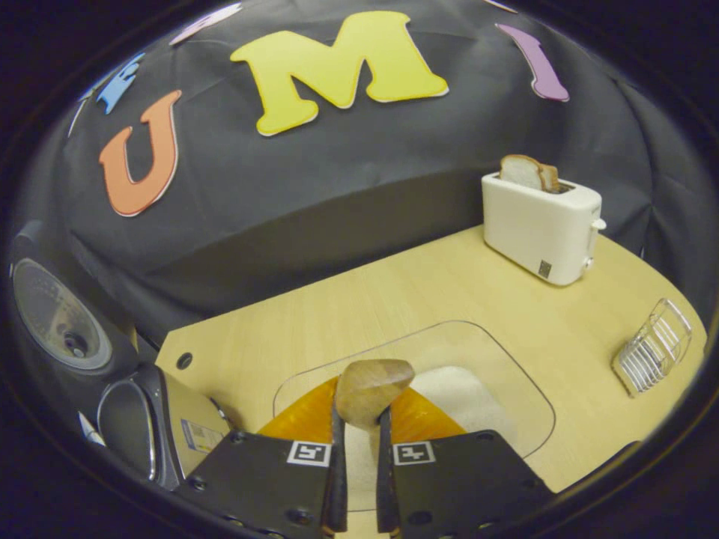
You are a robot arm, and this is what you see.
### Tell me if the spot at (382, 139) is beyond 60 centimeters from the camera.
no

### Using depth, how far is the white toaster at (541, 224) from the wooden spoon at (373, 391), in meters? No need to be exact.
0.39 meters

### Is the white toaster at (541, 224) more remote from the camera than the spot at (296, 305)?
no

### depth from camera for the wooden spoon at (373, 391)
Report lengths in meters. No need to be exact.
0.08 meters

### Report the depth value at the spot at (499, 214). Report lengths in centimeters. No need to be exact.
40 centimeters

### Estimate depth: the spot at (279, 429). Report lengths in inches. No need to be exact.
3 inches

